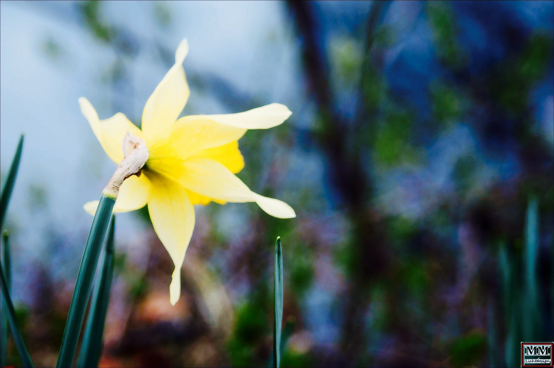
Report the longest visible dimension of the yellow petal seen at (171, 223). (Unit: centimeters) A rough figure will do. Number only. 4
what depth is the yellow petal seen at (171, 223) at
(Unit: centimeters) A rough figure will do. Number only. 10
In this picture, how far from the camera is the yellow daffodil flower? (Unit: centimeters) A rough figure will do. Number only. 10
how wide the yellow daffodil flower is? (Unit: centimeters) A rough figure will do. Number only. 8
